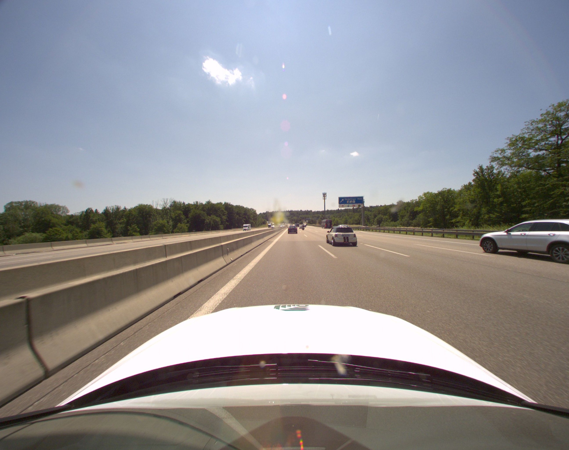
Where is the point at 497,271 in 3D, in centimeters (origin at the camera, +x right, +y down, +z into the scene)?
(661, 148, 671)

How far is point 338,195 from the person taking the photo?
193 ft

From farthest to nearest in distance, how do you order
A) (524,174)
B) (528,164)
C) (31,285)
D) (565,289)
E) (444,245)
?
(524,174), (528,164), (444,245), (565,289), (31,285)

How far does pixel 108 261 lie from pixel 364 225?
195 ft

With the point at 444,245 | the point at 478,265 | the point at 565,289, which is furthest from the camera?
the point at 444,245

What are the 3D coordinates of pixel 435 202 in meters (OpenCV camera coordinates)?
(53.88, -7.79, 78.19)

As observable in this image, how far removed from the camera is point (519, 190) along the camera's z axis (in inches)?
1944

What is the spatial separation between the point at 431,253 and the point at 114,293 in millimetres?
12550

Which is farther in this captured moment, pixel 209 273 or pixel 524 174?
pixel 524 174

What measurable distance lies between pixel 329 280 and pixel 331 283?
28cm

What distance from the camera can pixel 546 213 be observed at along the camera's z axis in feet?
134

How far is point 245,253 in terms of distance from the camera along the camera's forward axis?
37.7 feet

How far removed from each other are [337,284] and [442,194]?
9035cm

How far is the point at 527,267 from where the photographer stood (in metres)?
7.23

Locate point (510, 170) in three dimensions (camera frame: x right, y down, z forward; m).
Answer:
(50.49, -11.93, 48.39)

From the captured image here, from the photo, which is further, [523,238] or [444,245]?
[444,245]

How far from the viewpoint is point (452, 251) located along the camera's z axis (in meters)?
11.7

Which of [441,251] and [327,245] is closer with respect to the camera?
[441,251]

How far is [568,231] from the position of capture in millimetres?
7947

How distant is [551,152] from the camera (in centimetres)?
3997

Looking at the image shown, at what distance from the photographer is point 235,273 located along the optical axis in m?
6.97

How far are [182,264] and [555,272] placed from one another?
1089cm

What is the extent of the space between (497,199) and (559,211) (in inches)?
480
